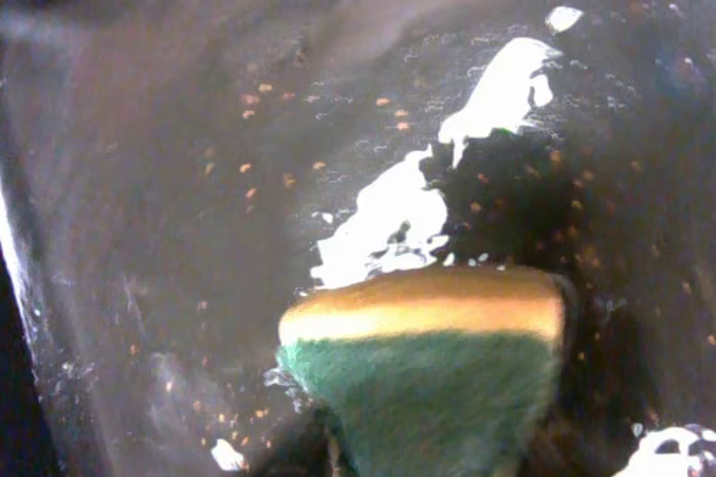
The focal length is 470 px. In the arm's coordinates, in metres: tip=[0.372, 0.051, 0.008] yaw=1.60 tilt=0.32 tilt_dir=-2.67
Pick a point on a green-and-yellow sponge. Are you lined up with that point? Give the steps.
Green-and-yellow sponge: at (423, 375)
Where the gripper would land: (417, 427)
Offset right in the picture ≈ 0.004 m
Offset up in the picture ≈ 0.018 m
Picture right, in the arm's axes = (cos(yaw), sin(yaw)) = (cos(1.60), sin(1.60)) = (-0.029, 1.000)
Picture up, in the arm's axes = (-sin(yaw), cos(yaw)) = (-1.000, -0.029)
Move = offset right × picture right + offset up × picture up = 0.004 × (-0.029, 1.000) + 0.018 × (-1.000, -0.029) = (-0.018, 0.003) m
Target = tip + move = (0.372, 0.051) + (-0.018, 0.003) = (0.354, 0.054) m
Length of the move = √((-0.018)² + 0.003²) = 0.018 m
Lined up (within 0.02 m)? 0.018 < 0.02, so yes
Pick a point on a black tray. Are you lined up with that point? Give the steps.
Black tray: at (179, 216)
Where the gripper would land: (417, 427)
Offset right in the picture ≈ -0.057 m
Offset up in the picture ≈ 0.042 m
Picture right, in the arm's axes = (cos(yaw), sin(yaw)) = (cos(1.60), sin(1.60)) = (-0.029, 1.000)
Picture up, in the arm's axes = (-sin(yaw), cos(yaw)) = (-1.000, -0.029)
Move = offset right × picture right + offset up × picture up = -0.057 × (-0.029, 1.000) + 0.042 × (-1.000, -0.029) = (-0.040, -0.058) m
Target = tip + move = (0.372, 0.051) + (-0.040, -0.058) = (0.332, -0.007) m
Length of the move = √((-0.040)² + (-0.058)²) = 0.070 m
Lined up (within 0.02 m)? 0.070 ≥ 0.02, so no
